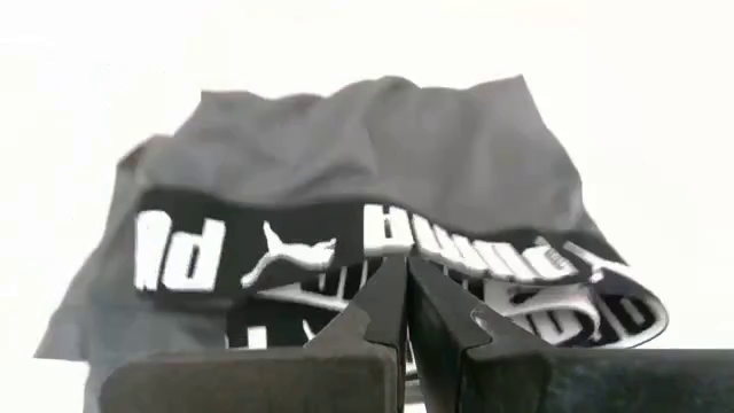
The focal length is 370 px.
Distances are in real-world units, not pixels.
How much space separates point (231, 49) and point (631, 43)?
0.937 feet

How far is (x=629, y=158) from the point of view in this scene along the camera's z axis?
0.740 feet

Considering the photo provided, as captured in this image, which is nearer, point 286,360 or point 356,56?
point 286,360

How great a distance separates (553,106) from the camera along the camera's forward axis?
0.238 m

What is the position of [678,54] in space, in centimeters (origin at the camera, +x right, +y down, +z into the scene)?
(22.9, -11.5, 27.3)

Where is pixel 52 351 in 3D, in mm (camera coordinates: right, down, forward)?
(-131, 58, 152)

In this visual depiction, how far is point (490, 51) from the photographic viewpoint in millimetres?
254

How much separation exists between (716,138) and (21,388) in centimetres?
39.4

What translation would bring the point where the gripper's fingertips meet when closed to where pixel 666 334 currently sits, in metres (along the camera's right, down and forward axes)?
(0.136, 0.042, 0.072)

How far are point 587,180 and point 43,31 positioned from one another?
0.337 metres

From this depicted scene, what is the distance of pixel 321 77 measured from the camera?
229 mm

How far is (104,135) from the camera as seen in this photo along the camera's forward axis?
197mm

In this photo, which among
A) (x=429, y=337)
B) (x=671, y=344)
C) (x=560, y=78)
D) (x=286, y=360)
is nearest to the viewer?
(x=286, y=360)

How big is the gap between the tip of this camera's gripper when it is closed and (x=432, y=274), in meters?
0.019

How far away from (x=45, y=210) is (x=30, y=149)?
0.126 feet

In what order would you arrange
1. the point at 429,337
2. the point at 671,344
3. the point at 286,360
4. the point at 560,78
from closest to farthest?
the point at 286,360
the point at 429,337
the point at 671,344
the point at 560,78

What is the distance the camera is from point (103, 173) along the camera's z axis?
18.7cm

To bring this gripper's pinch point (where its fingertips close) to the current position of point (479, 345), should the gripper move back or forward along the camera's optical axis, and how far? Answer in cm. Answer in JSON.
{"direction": "back", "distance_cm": 5.1}

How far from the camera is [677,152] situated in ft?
0.760

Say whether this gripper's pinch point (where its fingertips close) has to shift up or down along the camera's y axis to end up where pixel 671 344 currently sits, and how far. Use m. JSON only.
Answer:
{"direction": "down", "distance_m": 0.047}

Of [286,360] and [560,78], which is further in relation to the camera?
[560,78]

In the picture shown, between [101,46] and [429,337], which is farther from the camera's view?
[101,46]

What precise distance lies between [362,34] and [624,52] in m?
0.191

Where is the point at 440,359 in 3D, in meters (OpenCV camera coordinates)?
(0.013, 0.028, 0.070)

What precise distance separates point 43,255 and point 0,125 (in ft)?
0.269

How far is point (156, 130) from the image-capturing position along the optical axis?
20.1cm

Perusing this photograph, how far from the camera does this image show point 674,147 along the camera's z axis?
23.3 centimetres
